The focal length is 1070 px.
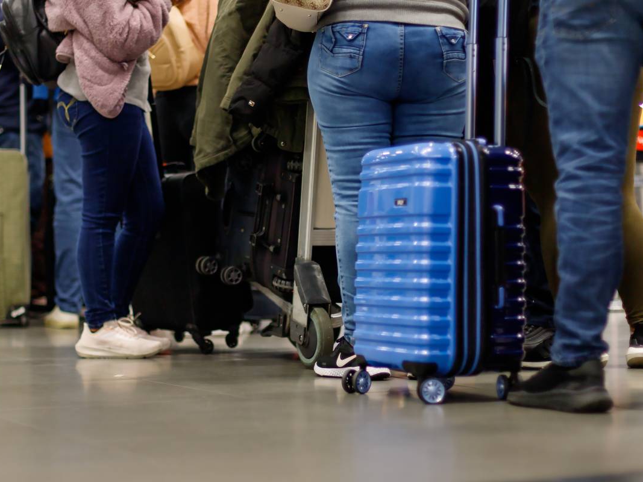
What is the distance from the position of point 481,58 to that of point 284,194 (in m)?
0.69

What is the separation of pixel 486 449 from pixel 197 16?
270 centimetres

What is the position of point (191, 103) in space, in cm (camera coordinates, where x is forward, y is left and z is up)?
(395, 48, 51)

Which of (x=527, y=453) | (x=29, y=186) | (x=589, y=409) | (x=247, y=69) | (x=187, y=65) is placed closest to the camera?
(x=527, y=453)

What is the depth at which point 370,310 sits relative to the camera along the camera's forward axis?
93.7 inches

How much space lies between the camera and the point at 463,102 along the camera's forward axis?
2692mm

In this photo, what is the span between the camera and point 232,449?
1694mm

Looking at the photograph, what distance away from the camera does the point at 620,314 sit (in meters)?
5.46

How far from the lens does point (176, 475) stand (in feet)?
4.88

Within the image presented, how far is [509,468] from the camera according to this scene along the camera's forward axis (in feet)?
5.02

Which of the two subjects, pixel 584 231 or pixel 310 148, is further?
pixel 310 148

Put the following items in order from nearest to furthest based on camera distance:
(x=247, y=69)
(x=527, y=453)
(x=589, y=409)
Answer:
(x=527, y=453)
(x=589, y=409)
(x=247, y=69)

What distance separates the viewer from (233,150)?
124 inches

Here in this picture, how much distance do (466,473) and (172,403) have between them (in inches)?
36.4

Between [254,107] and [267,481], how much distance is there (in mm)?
1532

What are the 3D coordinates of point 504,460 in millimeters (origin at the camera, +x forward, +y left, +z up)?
(1593, -271, -325)

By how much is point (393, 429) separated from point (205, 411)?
43 centimetres

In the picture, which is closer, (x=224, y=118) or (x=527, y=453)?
(x=527, y=453)

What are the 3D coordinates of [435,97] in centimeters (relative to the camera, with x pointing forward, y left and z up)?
(262, -28, 35)

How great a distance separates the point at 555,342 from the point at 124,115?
5.50 feet

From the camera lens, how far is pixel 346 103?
100 inches

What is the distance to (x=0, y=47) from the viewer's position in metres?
5.01

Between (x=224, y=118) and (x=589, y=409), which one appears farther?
(x=224, y=118)
